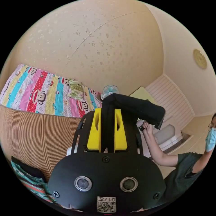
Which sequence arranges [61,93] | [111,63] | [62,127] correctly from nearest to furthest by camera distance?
[62,127] → [61,93] → [111,63]

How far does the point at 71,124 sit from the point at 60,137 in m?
0.215

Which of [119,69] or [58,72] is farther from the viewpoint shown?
[119,69]

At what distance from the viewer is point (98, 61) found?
0.938 m

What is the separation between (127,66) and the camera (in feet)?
3.957

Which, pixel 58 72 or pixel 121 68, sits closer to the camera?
pixel 58 72

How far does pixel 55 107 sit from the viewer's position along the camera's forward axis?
582mm

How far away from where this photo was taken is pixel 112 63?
1.055 metres

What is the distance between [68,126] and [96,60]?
1143 mm

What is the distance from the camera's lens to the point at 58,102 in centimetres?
63.7

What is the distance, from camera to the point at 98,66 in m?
1.044

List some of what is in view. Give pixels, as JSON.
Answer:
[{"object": "black pants", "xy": [135, 107]}, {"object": "bed", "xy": [40, 89]}]

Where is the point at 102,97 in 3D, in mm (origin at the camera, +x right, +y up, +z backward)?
(-178, 334, -1543)

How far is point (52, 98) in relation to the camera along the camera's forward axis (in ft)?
1.925

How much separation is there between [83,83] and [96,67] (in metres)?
0.413

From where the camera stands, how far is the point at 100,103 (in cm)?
139.3

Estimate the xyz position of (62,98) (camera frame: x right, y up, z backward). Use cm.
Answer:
(-63.7, 17.2, -71.4)

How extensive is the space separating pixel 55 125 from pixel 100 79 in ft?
4.015
